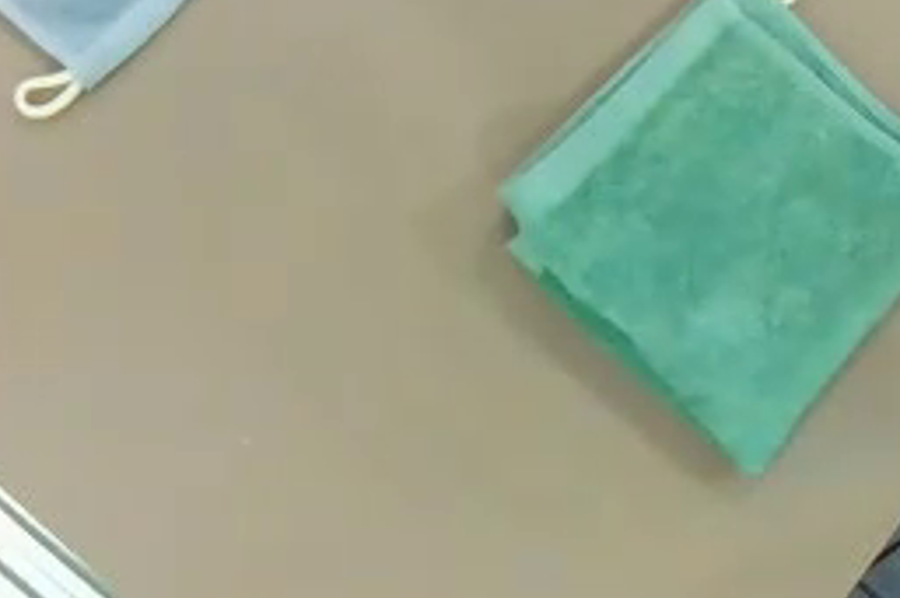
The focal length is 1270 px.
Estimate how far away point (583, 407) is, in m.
0.594
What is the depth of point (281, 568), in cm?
56.4
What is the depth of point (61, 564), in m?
0.673
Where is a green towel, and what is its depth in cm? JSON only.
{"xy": [737, 208], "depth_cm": 58.8}
